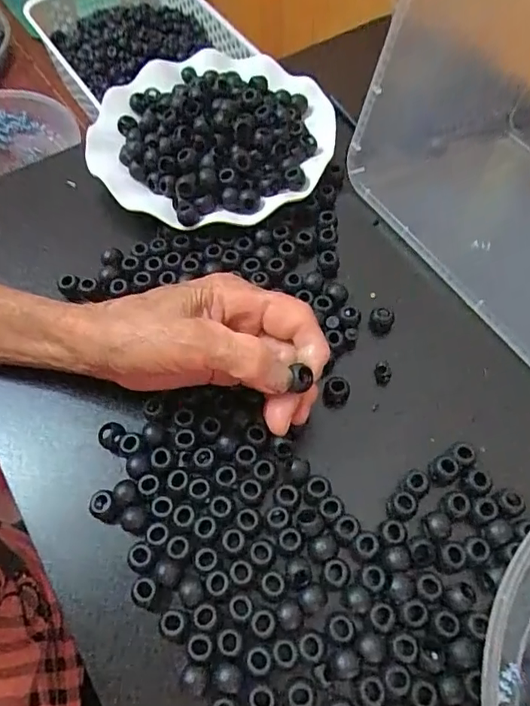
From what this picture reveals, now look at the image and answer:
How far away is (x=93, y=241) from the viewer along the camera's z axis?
0.457m

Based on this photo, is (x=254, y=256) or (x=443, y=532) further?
(x=254, y=256)

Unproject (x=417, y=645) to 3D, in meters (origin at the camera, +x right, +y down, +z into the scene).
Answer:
(0.074, 0.142, 0.261)

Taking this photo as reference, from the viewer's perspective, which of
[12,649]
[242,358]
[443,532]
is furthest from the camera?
[12,649]

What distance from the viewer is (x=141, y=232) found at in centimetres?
39.5

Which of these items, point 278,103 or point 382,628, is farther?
point 278,103

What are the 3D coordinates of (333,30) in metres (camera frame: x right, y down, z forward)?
(0.061, -0.290, 0.480)

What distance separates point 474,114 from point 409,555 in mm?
326

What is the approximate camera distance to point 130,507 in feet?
0.953

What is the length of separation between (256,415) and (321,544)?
81 mm

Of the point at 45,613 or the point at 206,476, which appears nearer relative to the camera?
the point at 206,476

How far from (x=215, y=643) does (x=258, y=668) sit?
24 mm

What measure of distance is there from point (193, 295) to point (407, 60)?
211mm

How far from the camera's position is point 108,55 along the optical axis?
2.336 ft

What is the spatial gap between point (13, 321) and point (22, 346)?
0.015 metres

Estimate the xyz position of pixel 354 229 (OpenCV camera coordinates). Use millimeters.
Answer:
(66, -91, 395)

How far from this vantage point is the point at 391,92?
0.358 metres

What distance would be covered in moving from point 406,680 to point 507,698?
0.044 meters

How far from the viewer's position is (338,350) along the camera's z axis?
13.78 inches

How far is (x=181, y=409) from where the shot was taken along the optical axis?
12.56 inches

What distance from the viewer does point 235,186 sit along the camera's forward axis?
14.60 inches

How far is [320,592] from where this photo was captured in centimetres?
27.2

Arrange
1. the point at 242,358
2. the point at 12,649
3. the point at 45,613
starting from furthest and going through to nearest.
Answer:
the point at 45,613, the point at 12,649, the point at 242,358
